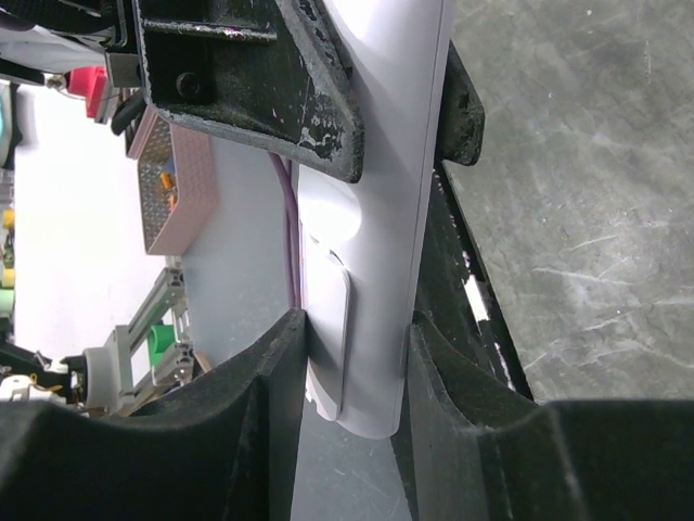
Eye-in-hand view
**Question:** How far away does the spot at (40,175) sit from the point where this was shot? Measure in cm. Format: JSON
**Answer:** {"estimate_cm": 251.2}

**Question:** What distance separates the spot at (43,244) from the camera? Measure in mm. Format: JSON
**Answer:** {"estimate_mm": 2395}

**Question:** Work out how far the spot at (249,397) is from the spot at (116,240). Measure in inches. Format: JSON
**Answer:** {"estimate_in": 102.8}

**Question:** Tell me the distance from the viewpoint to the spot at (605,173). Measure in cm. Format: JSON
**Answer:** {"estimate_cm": 23.1}

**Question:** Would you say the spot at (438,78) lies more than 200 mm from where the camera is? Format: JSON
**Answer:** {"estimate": false}

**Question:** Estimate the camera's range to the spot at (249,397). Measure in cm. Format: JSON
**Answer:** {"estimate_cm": 8.2}

